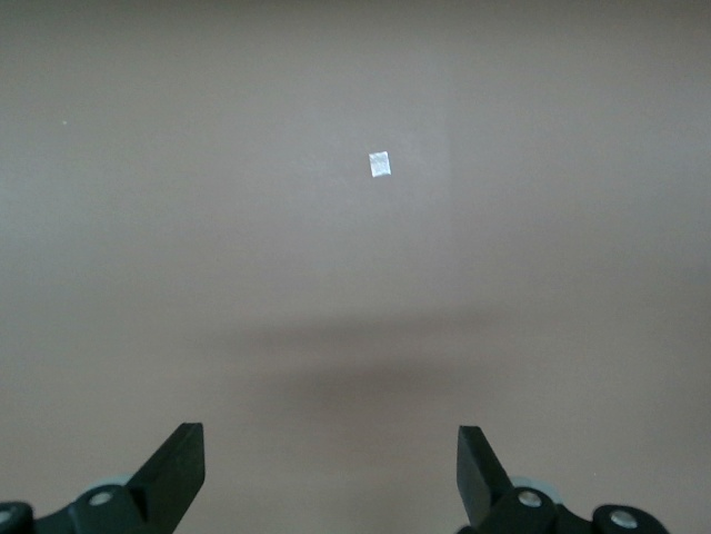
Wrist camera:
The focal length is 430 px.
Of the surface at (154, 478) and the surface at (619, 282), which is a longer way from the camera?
the surface at (619, 282)

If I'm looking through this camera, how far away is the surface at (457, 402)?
approximately 595 mm

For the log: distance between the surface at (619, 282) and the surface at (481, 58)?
approximately 347 mm

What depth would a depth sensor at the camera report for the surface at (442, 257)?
approximately 575 mm

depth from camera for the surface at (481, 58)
approximately 548 mm

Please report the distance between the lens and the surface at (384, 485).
approximately 610 mm

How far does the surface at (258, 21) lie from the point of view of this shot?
approximately 548 mm

